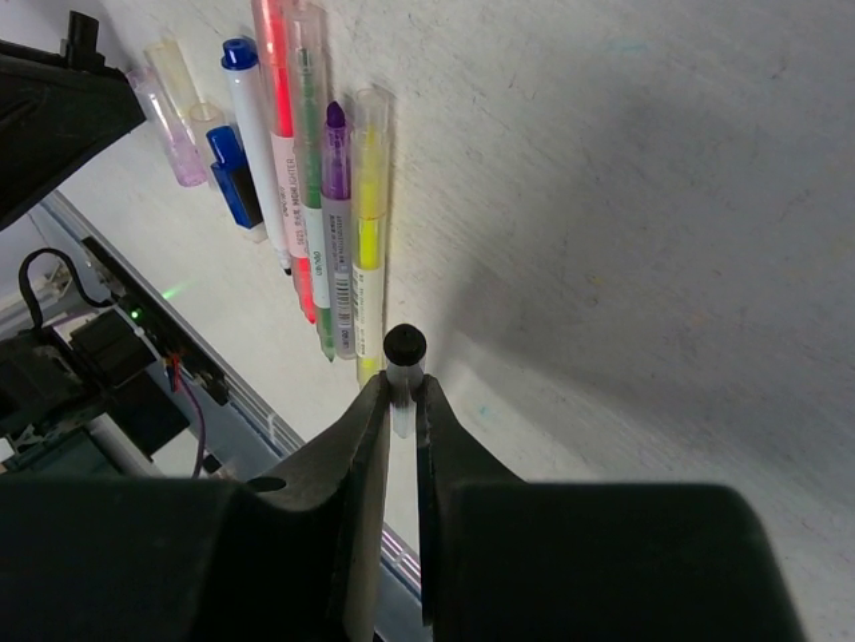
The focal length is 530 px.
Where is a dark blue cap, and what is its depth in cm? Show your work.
Pixel: (223, 143)
Edge pixels: (217, 127), (234, 166)
Span in pixels = √((234 − 217)² + (166 − 127)²) = 43 px
Physical span ≈ 1.3 cm
Distance from the camera = focal length × physical span ÷ span in pixels = 530 × 1.3 ÷ 43 = 16.0 cm
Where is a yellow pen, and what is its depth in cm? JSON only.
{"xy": [369, 141], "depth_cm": 12.4}
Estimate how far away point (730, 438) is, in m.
0.11
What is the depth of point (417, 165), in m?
0.13
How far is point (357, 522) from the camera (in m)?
0.09
